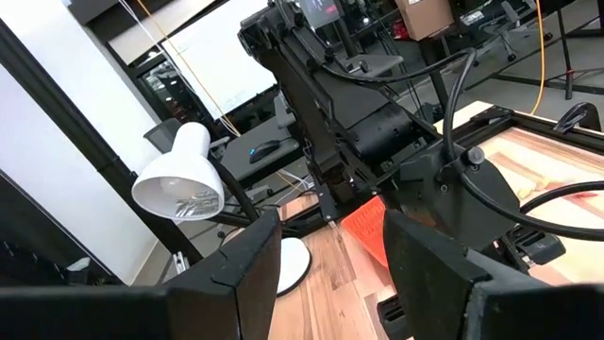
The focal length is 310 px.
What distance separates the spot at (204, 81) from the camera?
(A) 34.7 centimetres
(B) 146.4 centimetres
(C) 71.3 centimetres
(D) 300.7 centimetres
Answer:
(D)
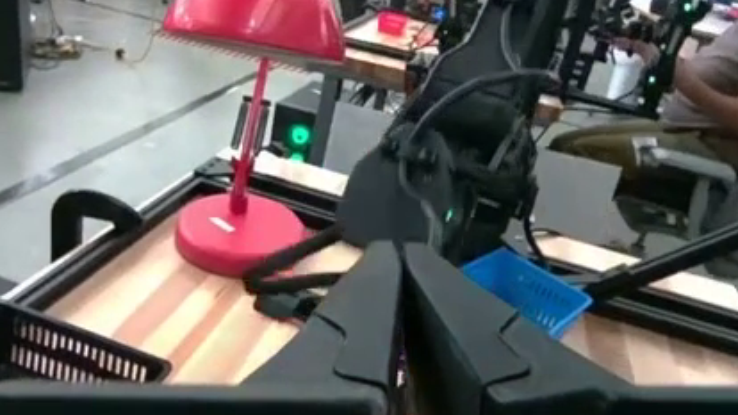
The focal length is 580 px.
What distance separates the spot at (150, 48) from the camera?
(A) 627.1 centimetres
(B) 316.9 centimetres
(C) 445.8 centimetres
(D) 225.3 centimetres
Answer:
(C)
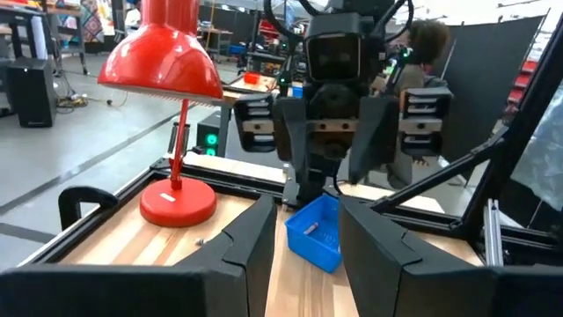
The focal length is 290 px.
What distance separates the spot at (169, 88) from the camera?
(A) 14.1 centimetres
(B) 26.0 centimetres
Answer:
(B)
